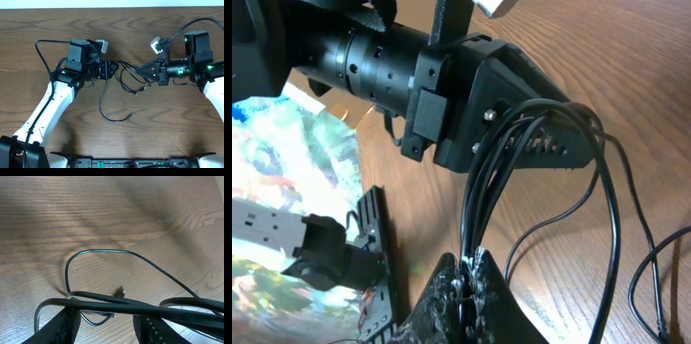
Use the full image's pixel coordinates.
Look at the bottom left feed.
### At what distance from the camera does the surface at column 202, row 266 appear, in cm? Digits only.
50.3

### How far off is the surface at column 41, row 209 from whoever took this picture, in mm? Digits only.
249

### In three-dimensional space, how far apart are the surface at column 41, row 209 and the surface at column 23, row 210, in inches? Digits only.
1.1

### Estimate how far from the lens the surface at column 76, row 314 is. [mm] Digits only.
90

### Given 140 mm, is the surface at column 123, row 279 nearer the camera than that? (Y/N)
N.

